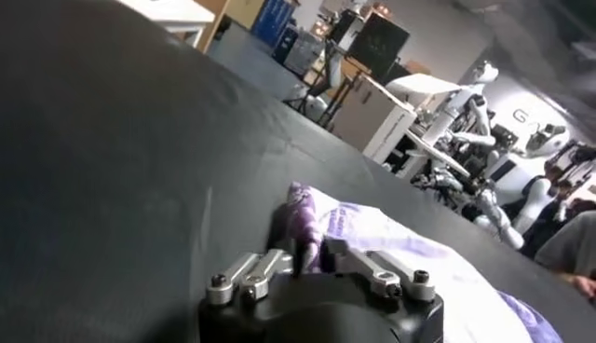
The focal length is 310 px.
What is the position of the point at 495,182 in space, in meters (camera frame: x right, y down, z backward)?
(1.220, 0.060, -1.877)

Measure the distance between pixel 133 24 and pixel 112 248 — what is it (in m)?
0.43

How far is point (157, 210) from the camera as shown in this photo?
0.20m

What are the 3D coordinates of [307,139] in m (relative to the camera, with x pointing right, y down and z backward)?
(0.015, -0.053, -0.493)

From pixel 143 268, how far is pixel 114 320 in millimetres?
31

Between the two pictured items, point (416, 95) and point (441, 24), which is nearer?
point (416, 95)

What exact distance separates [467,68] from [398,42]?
5207mm

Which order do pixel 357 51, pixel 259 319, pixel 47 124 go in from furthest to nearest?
pixel 357 51 → pixel 47 124 → pixel 259 319

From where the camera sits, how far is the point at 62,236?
0.15 meters

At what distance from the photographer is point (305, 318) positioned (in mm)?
131

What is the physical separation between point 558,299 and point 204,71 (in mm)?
770

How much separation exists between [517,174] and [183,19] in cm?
193.6

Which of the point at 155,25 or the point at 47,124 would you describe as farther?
the point at 155,25

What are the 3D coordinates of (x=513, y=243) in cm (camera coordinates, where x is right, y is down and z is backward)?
(118.0, 39.0, -166.3)

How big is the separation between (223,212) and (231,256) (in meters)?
0.04

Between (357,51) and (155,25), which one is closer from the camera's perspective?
(155,25)

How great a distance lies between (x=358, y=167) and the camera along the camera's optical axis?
527mm

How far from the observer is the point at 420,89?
7.741 feet

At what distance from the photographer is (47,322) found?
121 mm

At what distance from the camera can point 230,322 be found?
0.14 meters

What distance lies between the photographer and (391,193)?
51.9cm

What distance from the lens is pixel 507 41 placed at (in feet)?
19.41

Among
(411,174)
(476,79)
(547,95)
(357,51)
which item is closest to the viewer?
(411,174)
